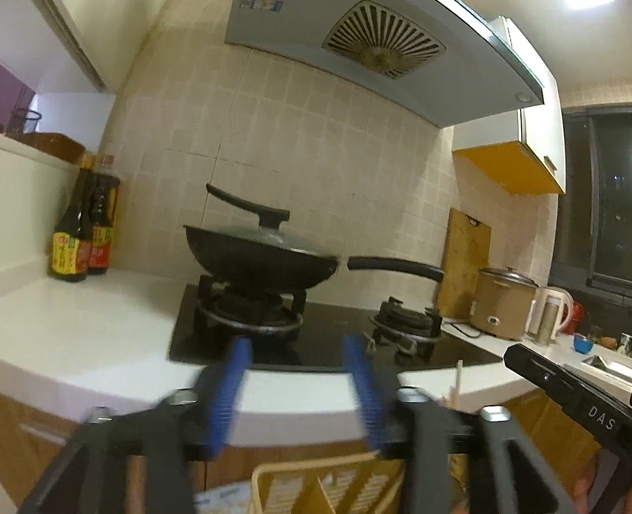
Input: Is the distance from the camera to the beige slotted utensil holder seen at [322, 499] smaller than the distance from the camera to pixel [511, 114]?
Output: yes
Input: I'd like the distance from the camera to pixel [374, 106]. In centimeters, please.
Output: About 92.7 cm.
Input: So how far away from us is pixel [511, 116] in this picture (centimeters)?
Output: Roughly 79.2 cm.
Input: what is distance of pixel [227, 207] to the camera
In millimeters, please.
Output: Looks like 793 mm.
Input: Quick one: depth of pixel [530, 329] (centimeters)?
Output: Somewhere near 93.5 cm.
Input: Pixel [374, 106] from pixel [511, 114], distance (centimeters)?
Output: Roughly 53.7 cm in a straight line.
